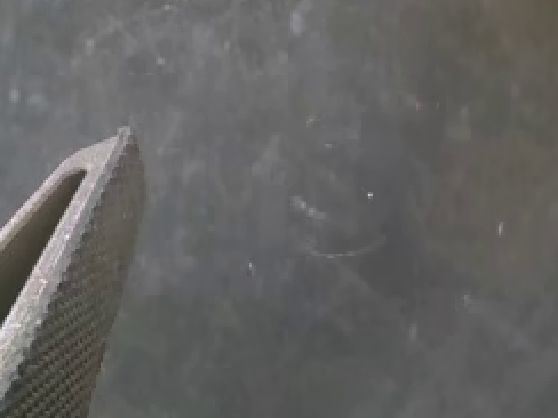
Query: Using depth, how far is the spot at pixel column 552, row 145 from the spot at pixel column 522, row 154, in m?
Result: Approx. 0.011m
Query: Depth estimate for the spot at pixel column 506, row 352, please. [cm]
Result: Approx. 25.9cm
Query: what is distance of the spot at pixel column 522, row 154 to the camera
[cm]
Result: Approx. 26.2cm
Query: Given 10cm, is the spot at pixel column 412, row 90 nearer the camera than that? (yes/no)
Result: No
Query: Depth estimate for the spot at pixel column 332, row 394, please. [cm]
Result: Approx. 28.1cm
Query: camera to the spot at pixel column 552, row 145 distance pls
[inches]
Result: Approx. 10.2in
